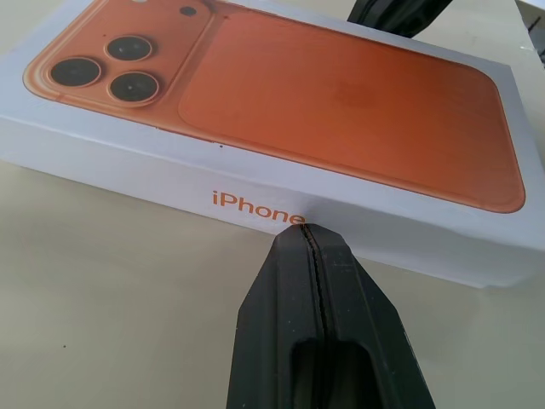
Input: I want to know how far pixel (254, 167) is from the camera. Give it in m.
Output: I'd say 0.088 metres.
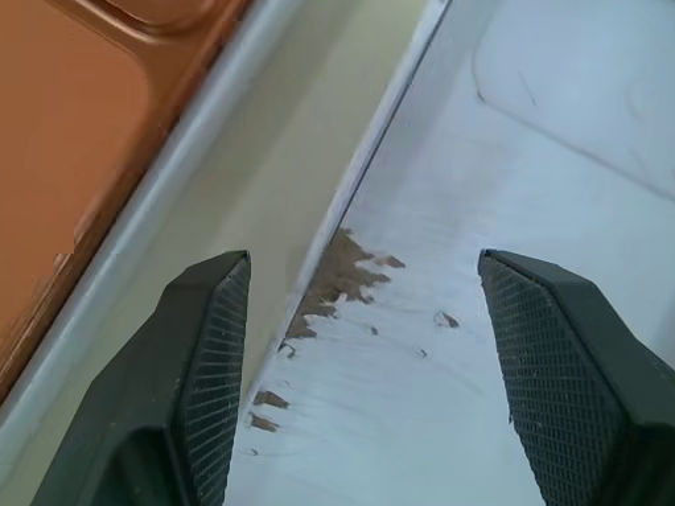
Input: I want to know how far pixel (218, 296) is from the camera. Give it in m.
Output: I'd say 0.078 metres.
